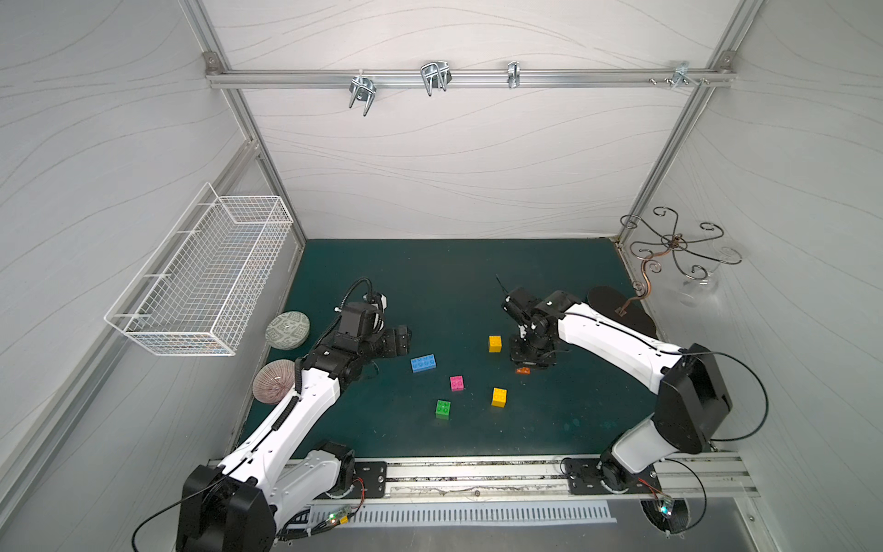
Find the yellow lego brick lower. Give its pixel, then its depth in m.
(499, 396), 0.835 m
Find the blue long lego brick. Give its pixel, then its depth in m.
(420, 364), 0.916 m
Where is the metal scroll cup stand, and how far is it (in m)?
(654, 250), 0.816 m
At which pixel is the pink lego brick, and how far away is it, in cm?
(457, 382), 88.0 cm
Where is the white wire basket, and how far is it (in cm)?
(194, 292), 69.3 cm
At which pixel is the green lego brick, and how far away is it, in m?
(443, 407), 0.818 m
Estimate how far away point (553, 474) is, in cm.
77.3
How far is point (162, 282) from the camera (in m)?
0.620
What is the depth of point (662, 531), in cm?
69.1
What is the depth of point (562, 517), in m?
0.712
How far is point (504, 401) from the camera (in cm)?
83.4
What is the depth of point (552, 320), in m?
0.588
